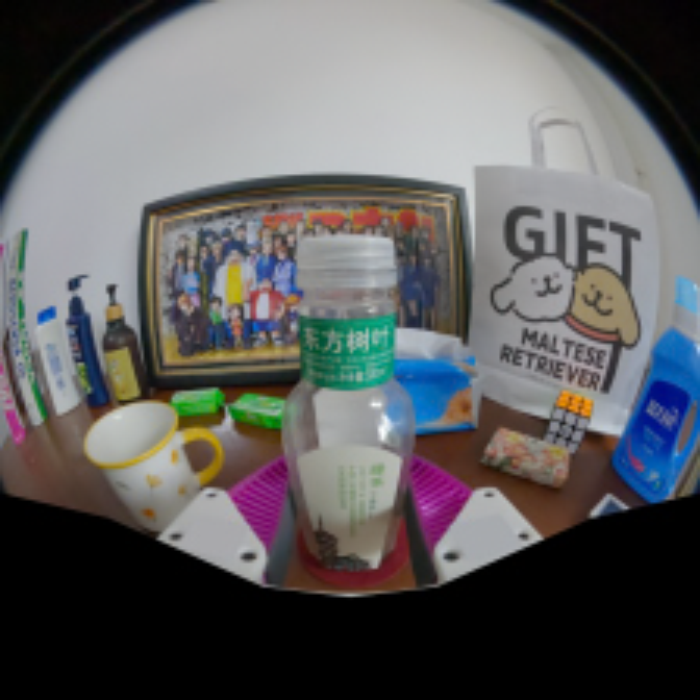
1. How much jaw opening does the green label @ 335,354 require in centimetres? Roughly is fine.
3 cm
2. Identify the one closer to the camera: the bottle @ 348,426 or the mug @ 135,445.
the bottle
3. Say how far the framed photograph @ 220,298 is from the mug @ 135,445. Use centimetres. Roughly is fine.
28 cm
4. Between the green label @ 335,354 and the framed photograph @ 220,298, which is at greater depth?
the framed photograph
